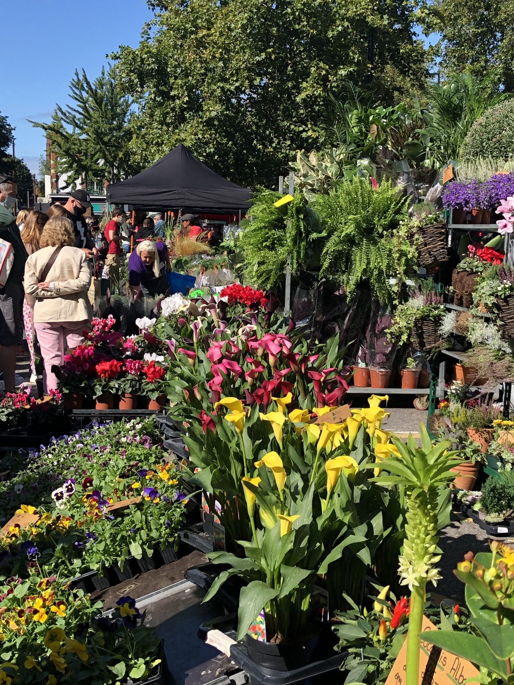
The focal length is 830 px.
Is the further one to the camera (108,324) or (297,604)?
(108,324)

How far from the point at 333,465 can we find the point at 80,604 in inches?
40.4

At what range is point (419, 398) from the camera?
23.1 feet

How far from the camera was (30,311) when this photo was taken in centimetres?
765

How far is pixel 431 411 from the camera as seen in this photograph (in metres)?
6.09

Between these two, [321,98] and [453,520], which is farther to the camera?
[321,98]

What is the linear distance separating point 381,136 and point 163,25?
49.0ft

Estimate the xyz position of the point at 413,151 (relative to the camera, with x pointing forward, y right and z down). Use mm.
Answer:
(7968, 1516, -1851)

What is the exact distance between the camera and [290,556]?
198 cm

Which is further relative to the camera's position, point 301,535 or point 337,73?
point 337,73

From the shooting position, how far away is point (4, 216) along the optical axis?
19.8 ft

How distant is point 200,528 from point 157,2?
21796 millimetres

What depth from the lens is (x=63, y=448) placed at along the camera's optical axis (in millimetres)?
4392

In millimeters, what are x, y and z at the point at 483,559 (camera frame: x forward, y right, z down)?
(1261, 340, 326)

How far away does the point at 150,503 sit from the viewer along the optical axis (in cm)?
319

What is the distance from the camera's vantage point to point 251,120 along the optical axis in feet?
67.1

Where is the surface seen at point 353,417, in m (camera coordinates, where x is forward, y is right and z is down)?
(2.39, 0.28, 0.22)

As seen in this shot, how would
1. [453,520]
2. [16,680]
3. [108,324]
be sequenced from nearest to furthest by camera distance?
[16,680] < [453,520] < [108,324]

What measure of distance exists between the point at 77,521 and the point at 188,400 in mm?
628

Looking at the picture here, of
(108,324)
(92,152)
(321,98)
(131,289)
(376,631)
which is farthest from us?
(92,152)

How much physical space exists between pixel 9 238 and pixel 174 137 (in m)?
14.8

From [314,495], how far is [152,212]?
13069mm

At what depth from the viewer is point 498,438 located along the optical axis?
5.13m
